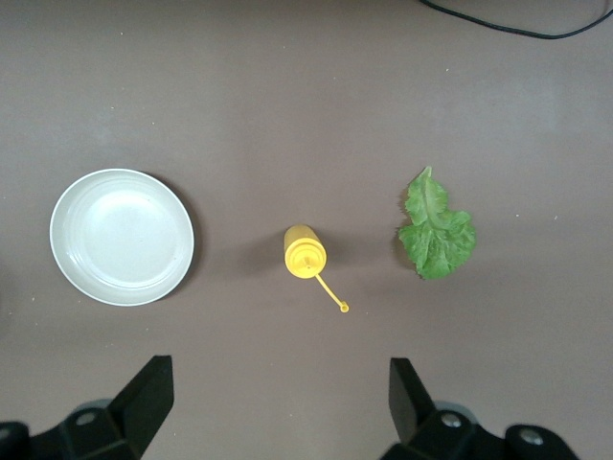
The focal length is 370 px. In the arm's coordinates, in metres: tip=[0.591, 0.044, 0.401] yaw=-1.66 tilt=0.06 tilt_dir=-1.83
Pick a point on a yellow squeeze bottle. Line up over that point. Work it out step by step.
Yellow squeeze bottle: at (305, 253)
Going straight down, the gripper lands at: (284, 247)
Error right in the picture ~ 0.023 m
Error up in the picture ~ 0.003 m
Picture right, in the arm's axes = (cos(yaw), sin(yaw)) = (cos(-1.66), sin(-1.66)) = (-0.089, -0.996)
Picture up, in the arm's axes = (-sin(yaw), cos(yaw)) = (0.996, -0.089)
Move = error right * picture right + error up * picture up = 0.023 * (-0.089, -0.996) + 0.003 * (0.996, -0.089) = (0.001, -0.023) m
New position = tip + move = (0.591, 0.044) + (0.001, -0.023) = (0.592, 0.021) m
Distance to move = sqrt(0.001**2 + (-0.023)**2) = 0.023 m
Already lined up (within 0.02 m)? 0.023 >= 0.02, so no
